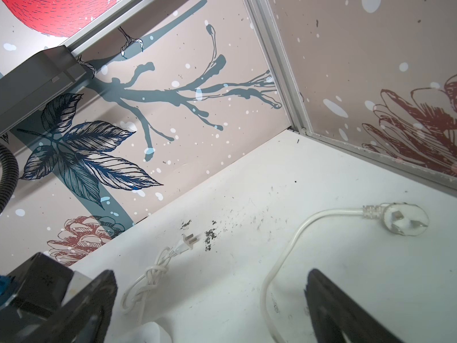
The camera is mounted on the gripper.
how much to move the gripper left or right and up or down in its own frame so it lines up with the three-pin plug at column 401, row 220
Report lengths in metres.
0.196 m right, 0.046 m down
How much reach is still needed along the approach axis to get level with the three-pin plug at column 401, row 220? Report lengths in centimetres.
8.9 cm
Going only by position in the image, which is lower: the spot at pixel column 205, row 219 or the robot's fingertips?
the robot's fingertips
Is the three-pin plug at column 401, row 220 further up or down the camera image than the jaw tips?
up
